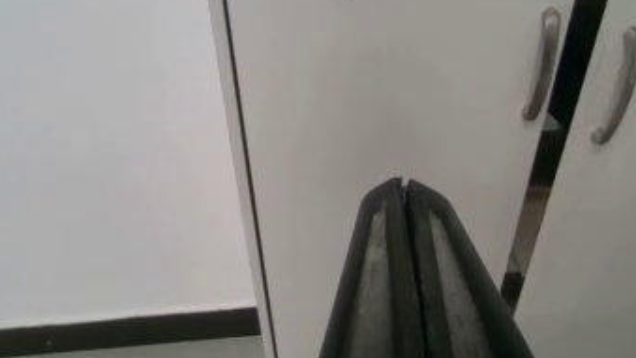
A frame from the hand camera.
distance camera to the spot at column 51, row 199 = 83.4 centimetres.
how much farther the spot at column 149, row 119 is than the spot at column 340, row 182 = 27.3 centimetres.
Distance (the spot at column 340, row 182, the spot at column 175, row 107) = 33.8 centimetres.
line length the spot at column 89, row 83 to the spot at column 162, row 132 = 9.9 centimetres.
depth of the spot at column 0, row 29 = 69.3 centimetres.
